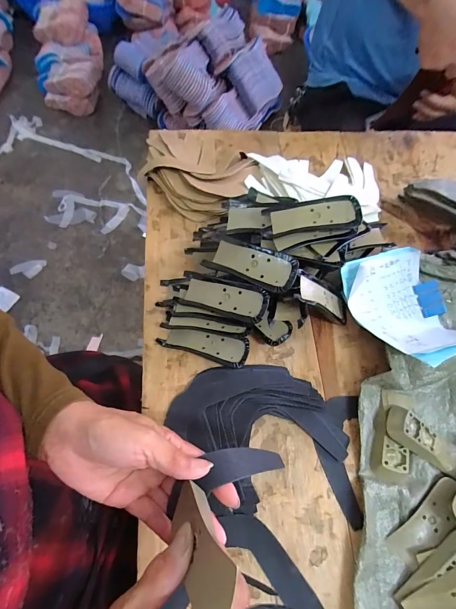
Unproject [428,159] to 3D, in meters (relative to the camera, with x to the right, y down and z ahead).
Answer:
(0.373, -0.260, 0.593)

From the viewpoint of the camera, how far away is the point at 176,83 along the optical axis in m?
1.43

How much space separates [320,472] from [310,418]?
0.06 metres

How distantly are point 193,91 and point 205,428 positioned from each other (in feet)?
5.03

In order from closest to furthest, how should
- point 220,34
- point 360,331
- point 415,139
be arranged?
point 360,331 < point 415,139 < point 220,34

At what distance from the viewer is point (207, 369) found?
381 mm

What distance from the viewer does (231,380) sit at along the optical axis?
367mm

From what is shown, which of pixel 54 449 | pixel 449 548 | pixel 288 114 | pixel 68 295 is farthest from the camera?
pixel 68 295

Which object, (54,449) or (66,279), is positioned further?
(66,279)

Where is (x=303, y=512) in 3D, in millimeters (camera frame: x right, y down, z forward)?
(87, 241, 316)

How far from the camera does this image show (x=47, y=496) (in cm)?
23.7

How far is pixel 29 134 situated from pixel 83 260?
2.521ft

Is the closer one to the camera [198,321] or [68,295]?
[198,321]

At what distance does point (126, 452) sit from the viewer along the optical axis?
21.2cm

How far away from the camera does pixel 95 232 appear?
1341 millimetres

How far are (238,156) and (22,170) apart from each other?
1.37 m

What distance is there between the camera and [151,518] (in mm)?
226

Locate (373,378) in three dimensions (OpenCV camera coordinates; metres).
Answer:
(0.181, 0.095, 0.360)

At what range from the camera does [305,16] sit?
2.05 m

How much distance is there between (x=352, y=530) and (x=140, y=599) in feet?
0.85

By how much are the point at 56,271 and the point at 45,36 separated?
119.4 centimetres

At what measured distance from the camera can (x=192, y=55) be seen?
146.8cm

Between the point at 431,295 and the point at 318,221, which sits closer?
the point at 318,221
